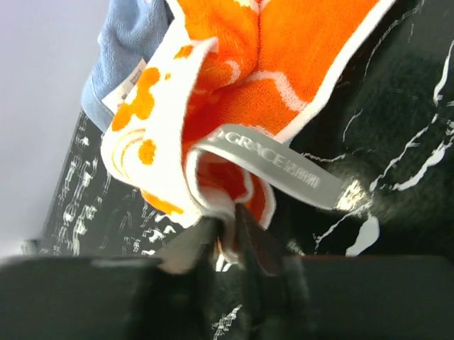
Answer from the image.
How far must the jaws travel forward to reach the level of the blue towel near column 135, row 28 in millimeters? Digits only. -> 142
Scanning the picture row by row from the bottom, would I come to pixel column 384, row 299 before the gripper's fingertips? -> yes
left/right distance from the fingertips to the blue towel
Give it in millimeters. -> 71 to the left
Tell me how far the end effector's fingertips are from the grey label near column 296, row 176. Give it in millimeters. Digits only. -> 53
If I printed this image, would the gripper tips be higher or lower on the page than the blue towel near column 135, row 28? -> lower
